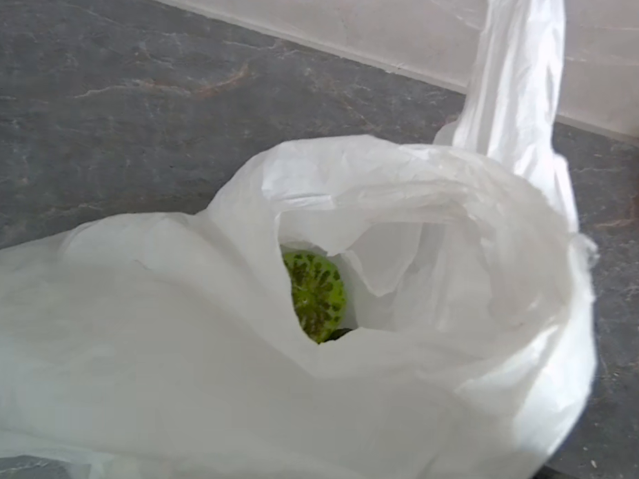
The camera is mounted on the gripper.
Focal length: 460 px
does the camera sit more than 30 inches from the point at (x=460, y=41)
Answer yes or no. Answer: No
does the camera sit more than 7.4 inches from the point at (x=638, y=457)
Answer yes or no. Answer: Yes
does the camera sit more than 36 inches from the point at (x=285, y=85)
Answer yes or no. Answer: No
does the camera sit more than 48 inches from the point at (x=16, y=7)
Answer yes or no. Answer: No
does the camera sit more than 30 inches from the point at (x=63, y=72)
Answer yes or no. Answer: No
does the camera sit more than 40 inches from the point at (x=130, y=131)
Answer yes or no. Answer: No
